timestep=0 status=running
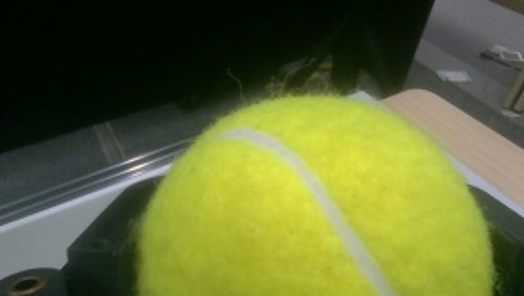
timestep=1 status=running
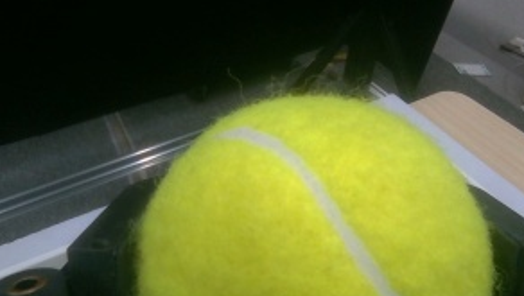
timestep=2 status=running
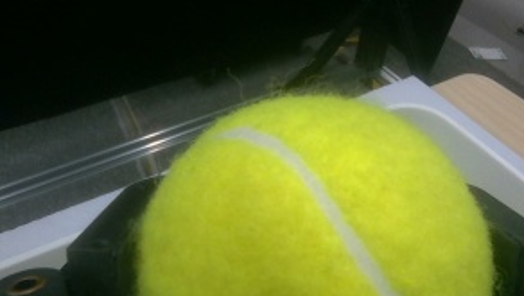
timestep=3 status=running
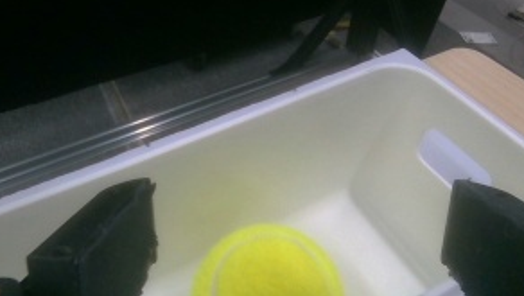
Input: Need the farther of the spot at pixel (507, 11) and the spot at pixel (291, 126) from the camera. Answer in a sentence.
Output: As for the spot at pixel (507, 11) and the spot at pixel (291, 126), the farther away is the spot at pixel (507, 11).
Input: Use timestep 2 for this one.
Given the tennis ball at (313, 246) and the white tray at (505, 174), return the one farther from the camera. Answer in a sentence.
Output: Ranking the tennis ball at (313, 246) and the white tray at (505, 174) by depth, the farther comes out as the white tray.
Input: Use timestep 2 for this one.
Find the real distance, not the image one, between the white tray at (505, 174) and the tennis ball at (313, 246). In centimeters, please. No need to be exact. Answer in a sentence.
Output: The estimated distance from the tennis ball at (313, 246) to the white tray at (505, 174) is 14 cm.
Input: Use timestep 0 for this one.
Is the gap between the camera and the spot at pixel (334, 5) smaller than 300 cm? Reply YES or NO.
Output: YES.
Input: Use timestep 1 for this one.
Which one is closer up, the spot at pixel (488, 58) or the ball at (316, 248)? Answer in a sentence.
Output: For the spot at pixel (488, 58) versus the ball at (316, 248), closer to the camera is the ball at (316, 248).
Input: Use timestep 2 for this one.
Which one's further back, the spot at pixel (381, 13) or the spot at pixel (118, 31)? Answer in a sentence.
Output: Checking the spot at pixel (381, 13) against the spot at pixel (118, 31), the farther from the camera turns out to be the spot at pixel (381, 13).
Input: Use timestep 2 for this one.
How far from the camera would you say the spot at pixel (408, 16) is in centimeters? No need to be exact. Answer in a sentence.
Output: Relative to the camera, the spot at pixel (408, 16) sits at a depth of 127 cm.
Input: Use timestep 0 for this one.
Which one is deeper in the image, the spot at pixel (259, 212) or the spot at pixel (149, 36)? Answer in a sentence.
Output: Given the spot at pixel (149, 36) and the spot at pixel (259, 212), the farther one from the lens is the spot at pixel (149, 36).
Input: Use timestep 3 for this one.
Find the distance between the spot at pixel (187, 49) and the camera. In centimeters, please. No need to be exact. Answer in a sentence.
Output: Judging by eye, the spot at pixel (187, 49) is 127 cm from the camera.
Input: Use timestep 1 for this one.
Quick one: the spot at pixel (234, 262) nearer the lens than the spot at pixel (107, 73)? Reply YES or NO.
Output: YES.
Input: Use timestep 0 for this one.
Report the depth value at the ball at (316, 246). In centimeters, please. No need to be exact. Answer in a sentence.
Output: From the lens, the ball at (316, 246) is about 5 cm away.
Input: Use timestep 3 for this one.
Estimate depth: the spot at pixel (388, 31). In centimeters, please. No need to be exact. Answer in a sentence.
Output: The distance from the camera to the spot at pixel (388, 31) is 134 cm.
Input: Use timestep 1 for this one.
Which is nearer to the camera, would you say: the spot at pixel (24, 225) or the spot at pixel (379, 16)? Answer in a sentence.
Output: In the comparison between the spot at pixel (24, 225) and the spot at pixel (379, 16), the closer to the camera is the spot at pixel (24, 225).
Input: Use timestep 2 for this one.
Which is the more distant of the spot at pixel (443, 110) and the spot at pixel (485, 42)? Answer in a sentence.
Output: Given the spot at pixel (443, 110) and the spot at pixel (485, 42), the farther one from the lens is the spot at pixel (485, 42).
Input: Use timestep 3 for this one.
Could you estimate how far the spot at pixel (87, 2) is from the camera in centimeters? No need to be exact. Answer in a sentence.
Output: From where the picture was taken, the spot at pixel (87, 2) is about 101 cm away.
